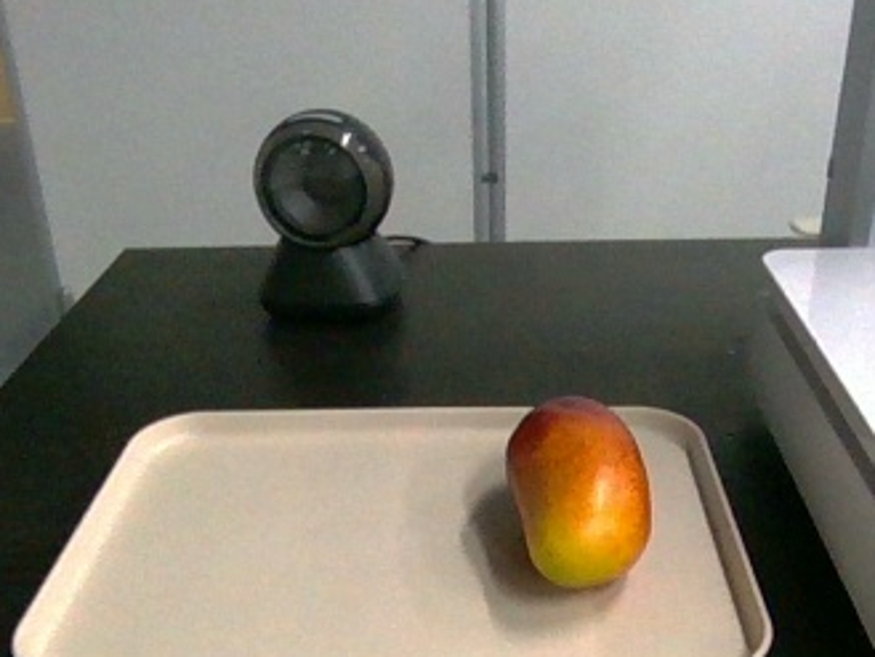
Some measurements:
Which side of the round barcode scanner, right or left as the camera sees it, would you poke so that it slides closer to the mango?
left
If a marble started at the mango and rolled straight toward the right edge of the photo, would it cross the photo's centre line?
no
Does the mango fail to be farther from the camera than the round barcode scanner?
yes
